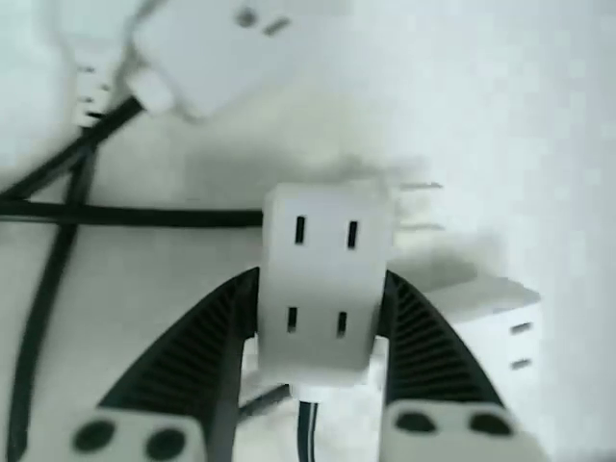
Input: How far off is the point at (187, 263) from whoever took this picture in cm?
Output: approximately 15.3 cm
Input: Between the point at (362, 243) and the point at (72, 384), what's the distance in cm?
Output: approximately 10.8 cm
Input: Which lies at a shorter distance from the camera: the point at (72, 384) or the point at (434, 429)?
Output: the point at (434, 429)
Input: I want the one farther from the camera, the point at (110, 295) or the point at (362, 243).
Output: the point at (110, 295)
